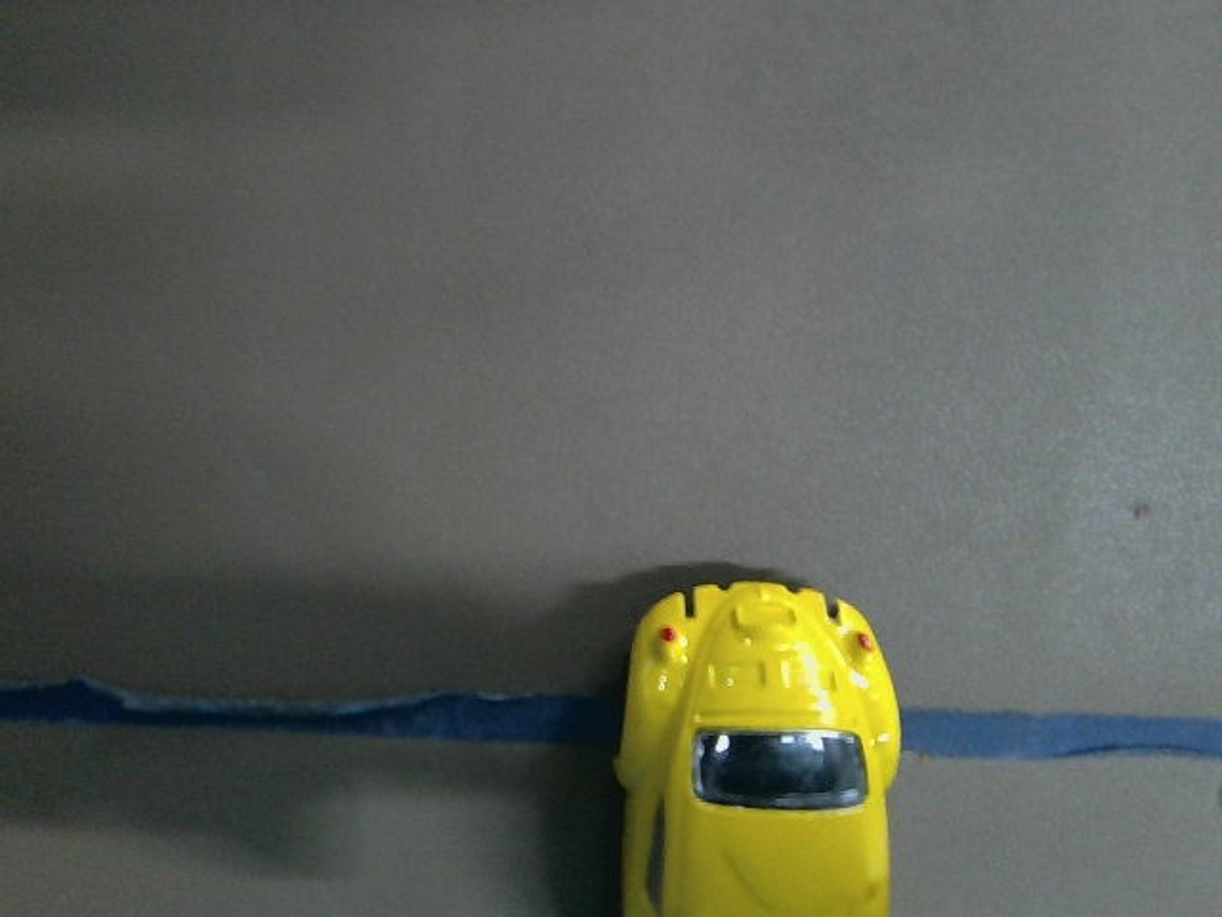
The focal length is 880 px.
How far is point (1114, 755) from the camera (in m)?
0.17
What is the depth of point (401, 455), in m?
0.16
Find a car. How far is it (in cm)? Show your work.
Pixel: (757, 763)
Opposite edges: (619, 749), (900, 749)
Apparent size = 900 - 619 = 281 px
True size ~ 4.5 cm
Distance = focal length * true size / apparent size = 880 * 4.5 / 281 = 14.1 cm
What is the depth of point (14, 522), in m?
0.15
